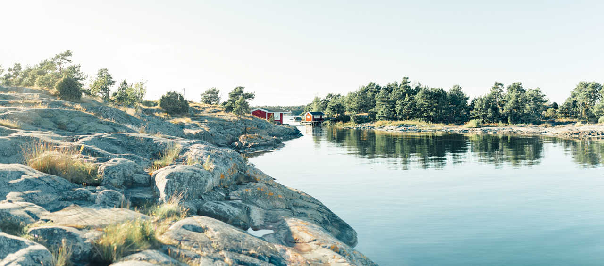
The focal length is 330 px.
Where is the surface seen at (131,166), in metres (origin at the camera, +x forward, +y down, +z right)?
(9.77, 1.00, -5.10)

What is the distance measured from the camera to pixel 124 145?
39.7 ft

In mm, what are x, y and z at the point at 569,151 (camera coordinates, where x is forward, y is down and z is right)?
(35250, 2014, 28879)

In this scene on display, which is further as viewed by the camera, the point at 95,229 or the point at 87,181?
the point at 87,181

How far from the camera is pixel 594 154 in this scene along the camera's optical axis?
105 ft

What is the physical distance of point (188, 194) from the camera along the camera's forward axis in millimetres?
8945

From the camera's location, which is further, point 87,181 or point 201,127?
point 201,127

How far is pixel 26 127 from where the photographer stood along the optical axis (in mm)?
12789

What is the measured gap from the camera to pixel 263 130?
200ft

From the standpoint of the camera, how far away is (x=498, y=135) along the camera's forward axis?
61750mm

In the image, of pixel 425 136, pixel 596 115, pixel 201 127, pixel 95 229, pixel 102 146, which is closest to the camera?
pixel 95 229

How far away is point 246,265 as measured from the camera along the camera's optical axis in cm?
633

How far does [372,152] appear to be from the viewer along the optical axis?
37.6 meters

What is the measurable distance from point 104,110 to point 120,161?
14.6 meters

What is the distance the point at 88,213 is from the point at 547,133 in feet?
254

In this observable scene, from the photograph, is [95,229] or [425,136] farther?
[425,136]

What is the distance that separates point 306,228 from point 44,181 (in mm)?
6504

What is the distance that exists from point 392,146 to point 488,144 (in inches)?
529

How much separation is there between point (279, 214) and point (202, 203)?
96.7 inches

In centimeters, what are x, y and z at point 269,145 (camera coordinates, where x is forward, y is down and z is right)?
(4478, 172, -444)

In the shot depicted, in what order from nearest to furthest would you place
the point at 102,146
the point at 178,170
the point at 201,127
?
the point at 178,170 → the point at 102,146 → the point at 201,127

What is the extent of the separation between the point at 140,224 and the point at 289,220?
445cm

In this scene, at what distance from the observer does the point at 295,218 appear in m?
10.1
